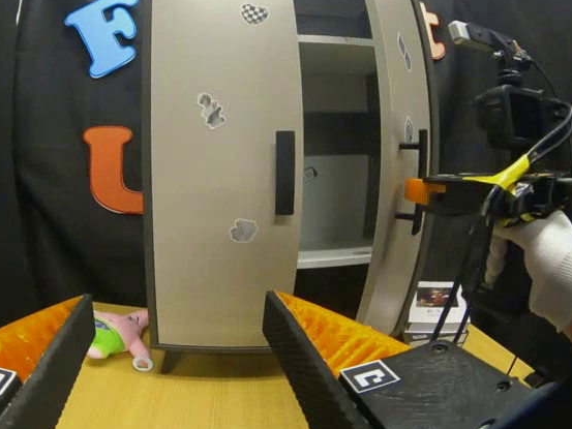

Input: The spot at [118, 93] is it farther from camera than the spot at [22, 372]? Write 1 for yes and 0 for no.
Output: 1
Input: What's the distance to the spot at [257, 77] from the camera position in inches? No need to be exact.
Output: around 19 inches
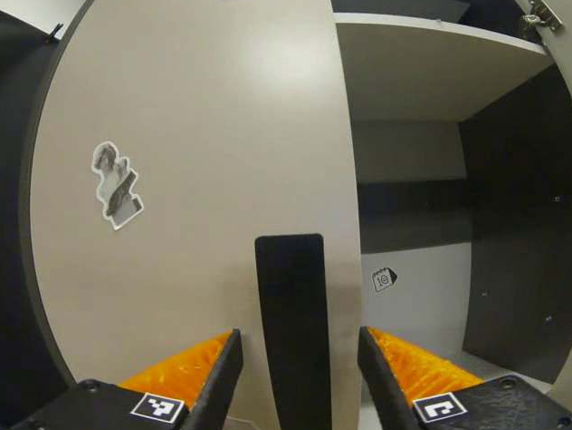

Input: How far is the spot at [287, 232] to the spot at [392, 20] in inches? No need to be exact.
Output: around 8 inches
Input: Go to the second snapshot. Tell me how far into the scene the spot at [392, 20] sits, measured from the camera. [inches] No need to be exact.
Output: around 7 inches
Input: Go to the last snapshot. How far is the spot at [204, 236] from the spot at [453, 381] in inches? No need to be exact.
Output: around 6 inches
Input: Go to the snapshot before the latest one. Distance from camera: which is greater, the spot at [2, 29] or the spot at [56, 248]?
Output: the spot at [56, 248]
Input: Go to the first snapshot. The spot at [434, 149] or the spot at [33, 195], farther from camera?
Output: the spot at [33, 195]
